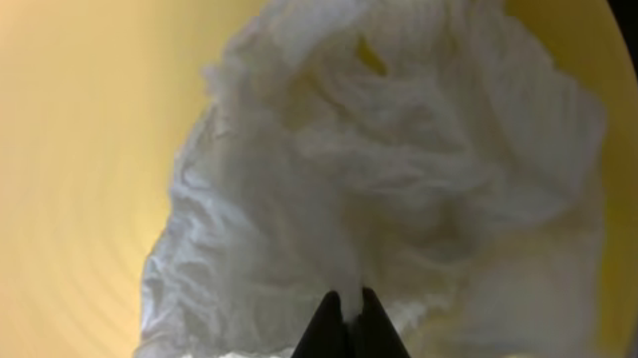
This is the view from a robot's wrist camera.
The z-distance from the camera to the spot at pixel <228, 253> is 106 mm.
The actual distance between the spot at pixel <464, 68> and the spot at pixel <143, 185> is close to 86 mm.
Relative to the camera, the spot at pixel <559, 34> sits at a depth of 99 mm.
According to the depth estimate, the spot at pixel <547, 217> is 104 mm from the camera.
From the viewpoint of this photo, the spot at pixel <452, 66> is 102 mm away.
